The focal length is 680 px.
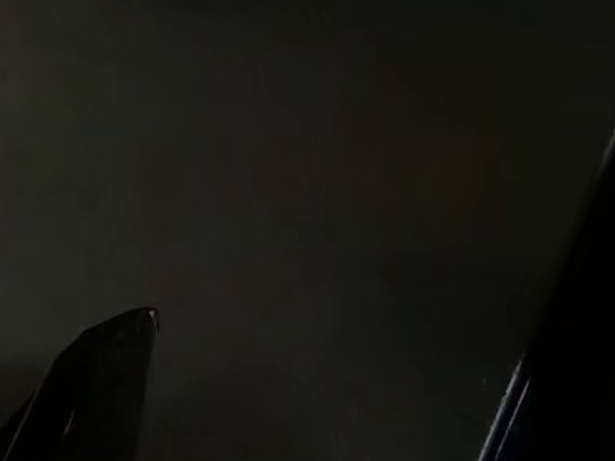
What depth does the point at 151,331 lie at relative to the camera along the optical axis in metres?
0.11

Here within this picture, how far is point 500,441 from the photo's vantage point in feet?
0.34

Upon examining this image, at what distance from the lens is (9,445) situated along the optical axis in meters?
0.07

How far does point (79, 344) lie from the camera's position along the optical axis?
0.300 feet
